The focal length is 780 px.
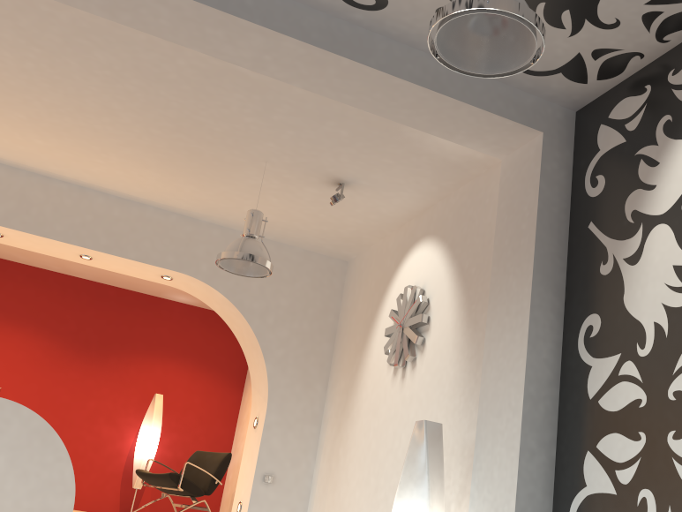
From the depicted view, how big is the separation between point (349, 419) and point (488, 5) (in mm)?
4313

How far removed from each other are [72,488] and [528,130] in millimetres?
4198

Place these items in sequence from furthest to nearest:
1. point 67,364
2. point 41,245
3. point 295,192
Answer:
1. point 67,364
2. point 41,245
3. point 295,192

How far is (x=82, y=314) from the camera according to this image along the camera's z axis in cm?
911

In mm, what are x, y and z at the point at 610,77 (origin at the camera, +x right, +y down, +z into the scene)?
(1360, -903, 3902)

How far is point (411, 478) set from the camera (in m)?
3.97

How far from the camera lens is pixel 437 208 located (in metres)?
5.64

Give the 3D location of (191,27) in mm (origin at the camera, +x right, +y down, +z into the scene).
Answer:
(-716, -1090, 3747)

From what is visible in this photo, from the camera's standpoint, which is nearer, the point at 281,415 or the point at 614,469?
the point at 614,469

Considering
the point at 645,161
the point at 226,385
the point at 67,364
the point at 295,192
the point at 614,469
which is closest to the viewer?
the point at 614,469

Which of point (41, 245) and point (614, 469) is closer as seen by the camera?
point (614, 469)

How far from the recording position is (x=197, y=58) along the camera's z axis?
437 centimetres

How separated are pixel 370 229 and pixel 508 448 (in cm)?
298

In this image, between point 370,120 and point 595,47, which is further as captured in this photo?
point 370,120

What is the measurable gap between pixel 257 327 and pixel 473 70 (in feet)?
14.4

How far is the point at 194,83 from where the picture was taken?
4.62 metres

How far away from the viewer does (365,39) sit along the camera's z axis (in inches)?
151

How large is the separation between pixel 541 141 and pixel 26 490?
4369mm

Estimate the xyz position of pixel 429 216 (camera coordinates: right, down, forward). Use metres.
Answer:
(0.65, -0.29, 5.74)

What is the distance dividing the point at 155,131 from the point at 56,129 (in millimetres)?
773

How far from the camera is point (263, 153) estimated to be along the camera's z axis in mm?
5354

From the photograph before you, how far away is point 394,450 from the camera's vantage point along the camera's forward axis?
5.24m

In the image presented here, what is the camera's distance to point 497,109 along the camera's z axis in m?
4.04
